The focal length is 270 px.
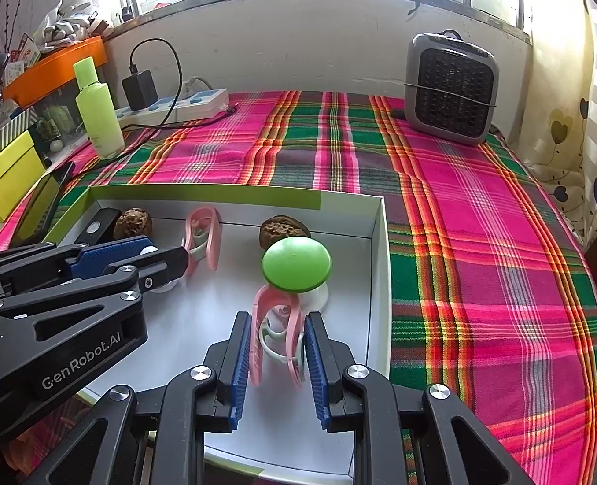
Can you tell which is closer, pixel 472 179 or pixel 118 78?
pixel 472 179

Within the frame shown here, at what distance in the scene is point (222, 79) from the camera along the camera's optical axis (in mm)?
478

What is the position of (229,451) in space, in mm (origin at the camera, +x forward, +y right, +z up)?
(93, -29, -94)

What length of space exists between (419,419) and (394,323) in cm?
7.5

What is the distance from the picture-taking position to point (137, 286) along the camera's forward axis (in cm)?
9.5

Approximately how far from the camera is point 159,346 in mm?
128

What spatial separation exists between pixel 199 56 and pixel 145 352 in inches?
22.24

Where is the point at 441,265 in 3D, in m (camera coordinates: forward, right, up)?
(0.160, 0.094, -0.014)

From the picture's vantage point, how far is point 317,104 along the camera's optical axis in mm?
365

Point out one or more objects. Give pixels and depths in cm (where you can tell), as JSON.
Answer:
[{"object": "yellow carton", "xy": [5, 182]}, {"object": "green-capped hook", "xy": [295, 266], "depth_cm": 12.6}]

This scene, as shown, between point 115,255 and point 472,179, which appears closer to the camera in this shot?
point 115,255

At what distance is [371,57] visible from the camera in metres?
0.417

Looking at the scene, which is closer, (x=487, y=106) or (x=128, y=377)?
(x=128, y=377)

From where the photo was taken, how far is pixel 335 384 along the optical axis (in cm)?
7.3

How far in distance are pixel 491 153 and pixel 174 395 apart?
0.399 metres

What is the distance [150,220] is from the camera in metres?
0.175

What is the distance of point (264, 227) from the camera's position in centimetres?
15.6

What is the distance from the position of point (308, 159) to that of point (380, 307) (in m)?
0.168
